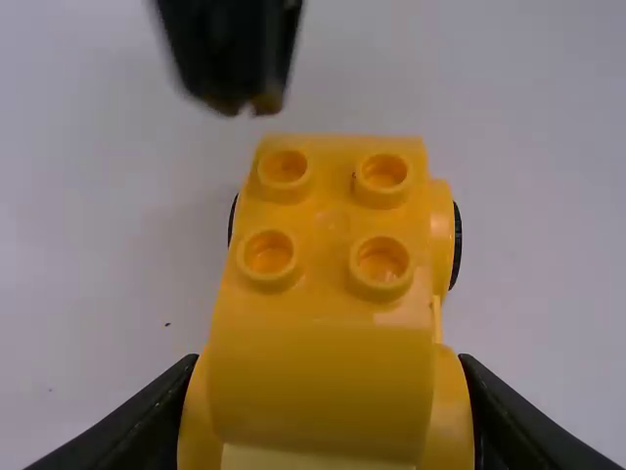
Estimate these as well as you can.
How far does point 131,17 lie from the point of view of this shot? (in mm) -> 202 millimeters
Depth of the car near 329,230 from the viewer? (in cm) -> 6.5 centimeters
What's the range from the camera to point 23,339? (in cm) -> 11.4 centimeters
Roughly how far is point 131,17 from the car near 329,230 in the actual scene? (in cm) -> 20.8 centimeters
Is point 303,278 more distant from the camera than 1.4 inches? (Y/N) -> Y
